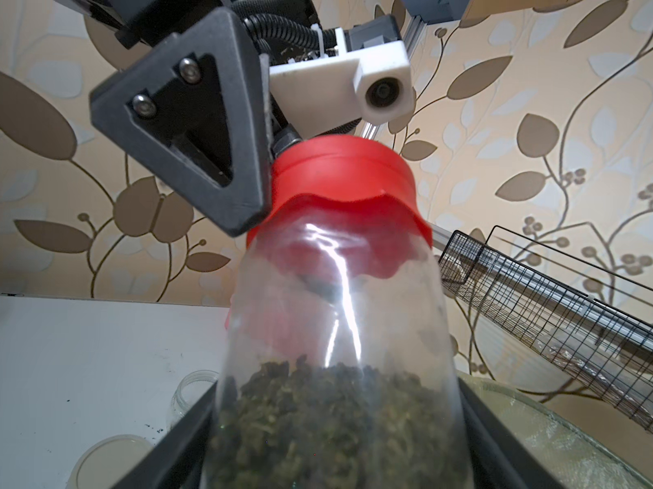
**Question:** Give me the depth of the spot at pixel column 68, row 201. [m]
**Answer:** Maybe 0.582 m.

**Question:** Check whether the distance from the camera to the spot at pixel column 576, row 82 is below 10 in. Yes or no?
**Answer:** no

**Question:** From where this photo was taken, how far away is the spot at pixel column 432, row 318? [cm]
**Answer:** Roughly 7.8 cm.

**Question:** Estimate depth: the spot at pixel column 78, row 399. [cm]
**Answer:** The depth is 41.7 cm.

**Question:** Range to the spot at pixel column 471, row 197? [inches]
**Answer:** About 24.8 in.

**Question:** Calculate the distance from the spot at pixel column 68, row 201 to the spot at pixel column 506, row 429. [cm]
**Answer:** Close to 78.1 cm.

